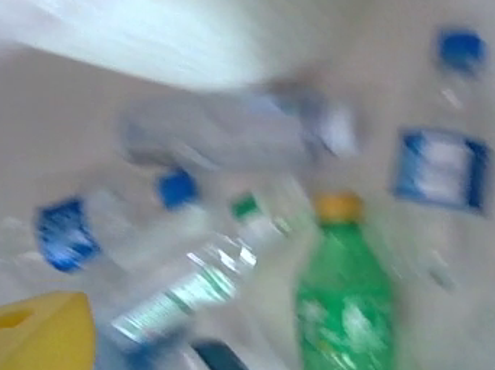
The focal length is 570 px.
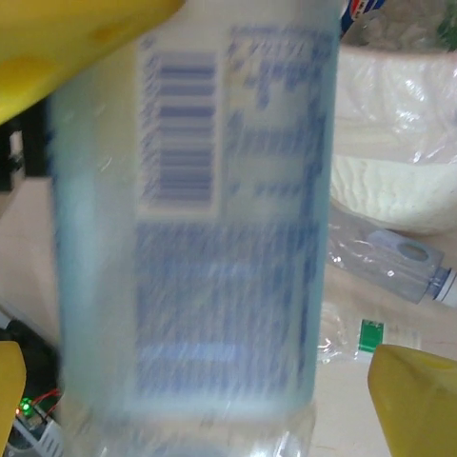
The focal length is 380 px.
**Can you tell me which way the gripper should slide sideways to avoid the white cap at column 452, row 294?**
Left.

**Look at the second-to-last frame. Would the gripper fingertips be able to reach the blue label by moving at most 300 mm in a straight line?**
Yes.

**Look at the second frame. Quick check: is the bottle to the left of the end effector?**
No.

